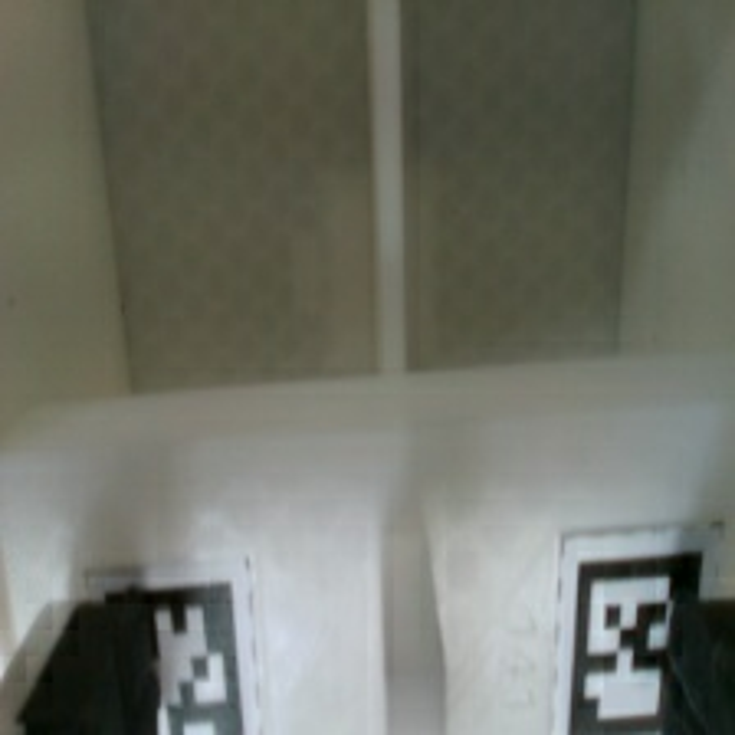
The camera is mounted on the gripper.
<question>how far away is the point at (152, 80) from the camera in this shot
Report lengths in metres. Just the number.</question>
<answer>0.118</answer>
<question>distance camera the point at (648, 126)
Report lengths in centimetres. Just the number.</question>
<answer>12.3</answer>
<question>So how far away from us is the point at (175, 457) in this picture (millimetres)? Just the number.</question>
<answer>69</answer>
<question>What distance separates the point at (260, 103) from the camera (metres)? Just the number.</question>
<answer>0.120</answer>
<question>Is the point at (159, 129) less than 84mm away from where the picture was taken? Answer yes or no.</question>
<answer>no</answer>
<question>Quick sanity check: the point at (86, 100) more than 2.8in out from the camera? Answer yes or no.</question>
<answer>yes</answer>
